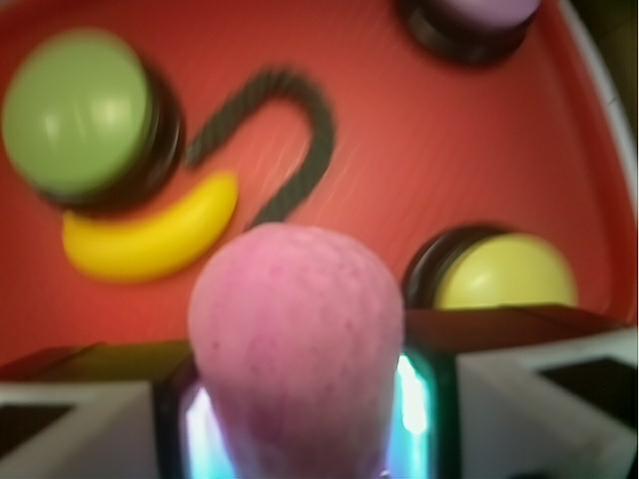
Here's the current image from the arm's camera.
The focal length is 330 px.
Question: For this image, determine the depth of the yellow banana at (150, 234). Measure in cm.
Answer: 16.6 cm

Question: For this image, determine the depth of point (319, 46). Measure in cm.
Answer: 19.4 cm

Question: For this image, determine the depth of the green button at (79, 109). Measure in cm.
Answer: 14.7 cm

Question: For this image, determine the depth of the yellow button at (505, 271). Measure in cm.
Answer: 15.3 cm

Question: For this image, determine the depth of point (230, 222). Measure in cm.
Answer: 18.0 cm

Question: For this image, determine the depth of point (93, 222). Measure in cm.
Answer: 17.5 cm

